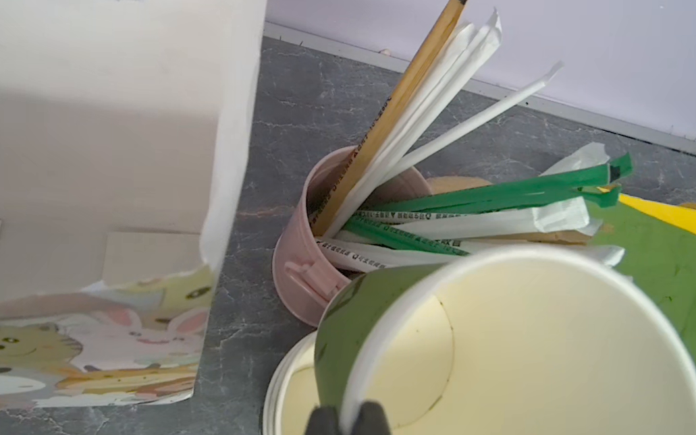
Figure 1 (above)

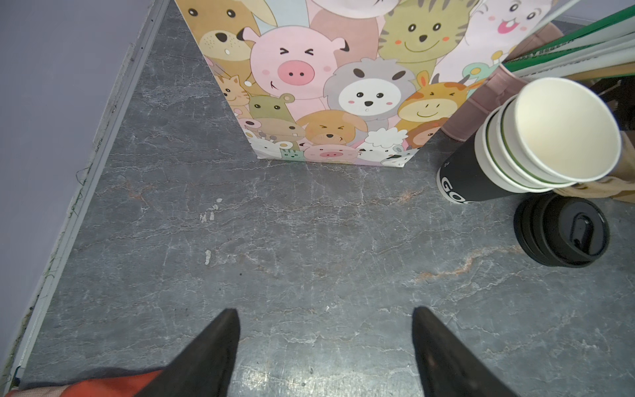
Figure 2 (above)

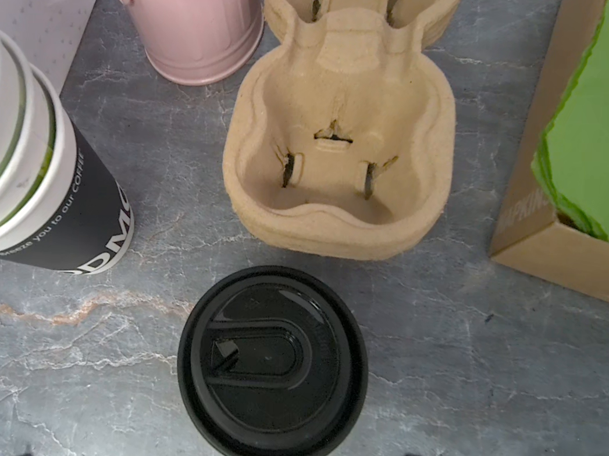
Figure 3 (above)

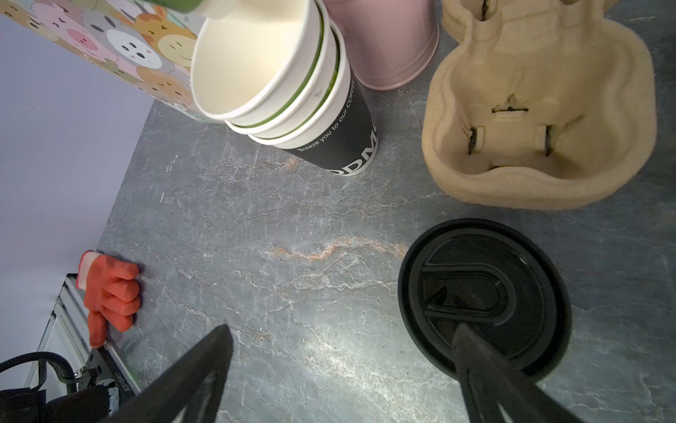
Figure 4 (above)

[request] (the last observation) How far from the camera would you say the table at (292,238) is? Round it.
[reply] 0.27 meters.
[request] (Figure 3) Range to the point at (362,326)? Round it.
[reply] 0.24 meters.
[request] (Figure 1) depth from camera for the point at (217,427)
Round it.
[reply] 0.32 meters.
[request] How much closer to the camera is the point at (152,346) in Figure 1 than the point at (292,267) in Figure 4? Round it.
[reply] 0.10 meters.
